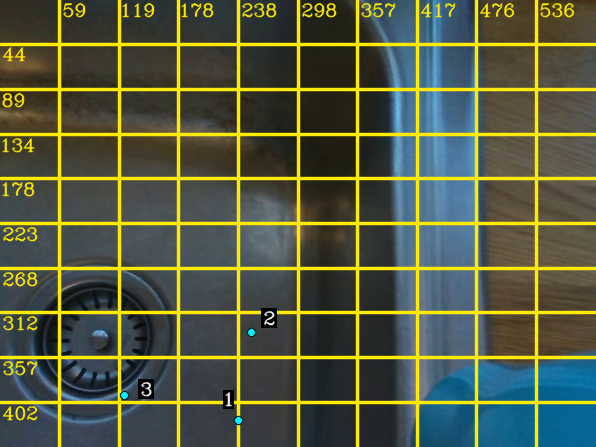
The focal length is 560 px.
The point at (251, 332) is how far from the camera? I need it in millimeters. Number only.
401

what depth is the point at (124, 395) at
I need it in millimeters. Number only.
386

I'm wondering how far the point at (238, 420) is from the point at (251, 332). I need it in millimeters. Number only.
60

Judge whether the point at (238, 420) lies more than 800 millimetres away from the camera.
Nope.

